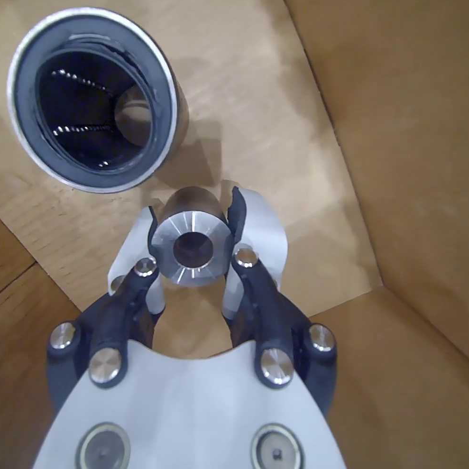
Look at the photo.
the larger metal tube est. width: 5cm
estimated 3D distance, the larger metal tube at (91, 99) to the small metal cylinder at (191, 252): 8cm
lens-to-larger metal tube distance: 9cm
